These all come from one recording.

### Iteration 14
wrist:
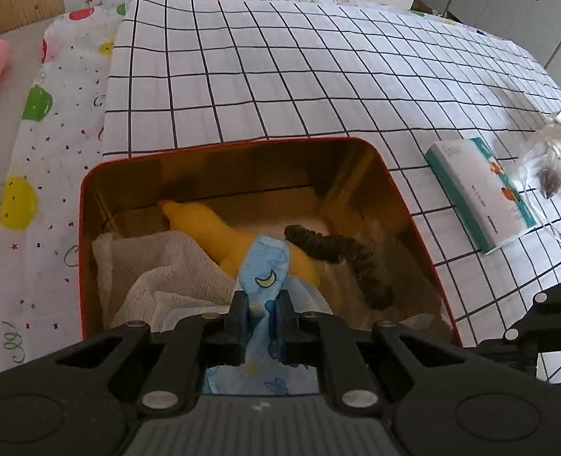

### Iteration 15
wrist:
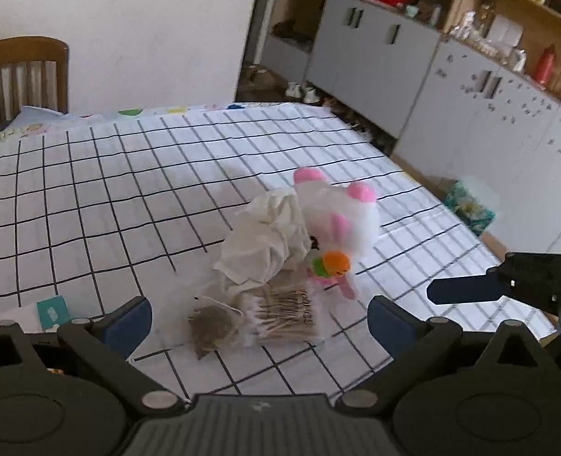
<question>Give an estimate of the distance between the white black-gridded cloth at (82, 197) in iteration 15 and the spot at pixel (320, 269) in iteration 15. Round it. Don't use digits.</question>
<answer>eleven inches</answer>

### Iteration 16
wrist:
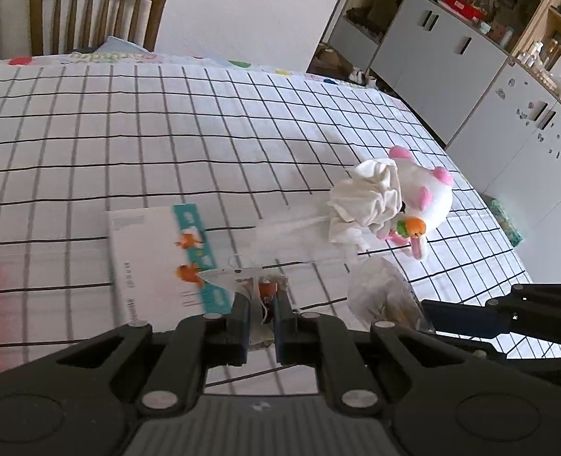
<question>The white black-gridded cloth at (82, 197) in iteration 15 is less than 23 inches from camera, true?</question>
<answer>yes</answer>
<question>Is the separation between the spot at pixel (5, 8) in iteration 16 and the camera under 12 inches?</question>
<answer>no</answer>
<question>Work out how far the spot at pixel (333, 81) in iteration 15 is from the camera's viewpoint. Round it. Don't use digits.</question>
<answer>ninety-five inches</answer>
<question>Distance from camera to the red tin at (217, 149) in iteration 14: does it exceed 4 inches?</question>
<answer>yes</answer>
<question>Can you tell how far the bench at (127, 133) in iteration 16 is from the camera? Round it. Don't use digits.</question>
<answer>fourteen inches</answer>
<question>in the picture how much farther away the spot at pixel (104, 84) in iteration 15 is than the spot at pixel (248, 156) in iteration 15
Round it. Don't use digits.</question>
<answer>twenty-one inches</answer>
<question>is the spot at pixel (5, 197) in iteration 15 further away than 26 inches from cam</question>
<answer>no</answer>
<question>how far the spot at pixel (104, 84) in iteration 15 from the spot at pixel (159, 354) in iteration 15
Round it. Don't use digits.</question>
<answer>forty-four inches</answer>
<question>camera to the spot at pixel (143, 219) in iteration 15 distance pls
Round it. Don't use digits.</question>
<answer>fourteen inches</answer>
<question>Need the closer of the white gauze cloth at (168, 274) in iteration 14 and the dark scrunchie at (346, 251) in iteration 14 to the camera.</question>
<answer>the white gauze cloth</answer>
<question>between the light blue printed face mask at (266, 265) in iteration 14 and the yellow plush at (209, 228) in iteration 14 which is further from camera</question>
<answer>the yellow plush</answer>
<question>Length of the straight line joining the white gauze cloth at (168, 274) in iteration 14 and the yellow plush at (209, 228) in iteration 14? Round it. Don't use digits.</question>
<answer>two inches</answer>
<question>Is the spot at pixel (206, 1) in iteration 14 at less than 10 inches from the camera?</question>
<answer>no</answer>
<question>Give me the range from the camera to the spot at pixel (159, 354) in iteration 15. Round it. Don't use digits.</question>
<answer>ten inches</answer>
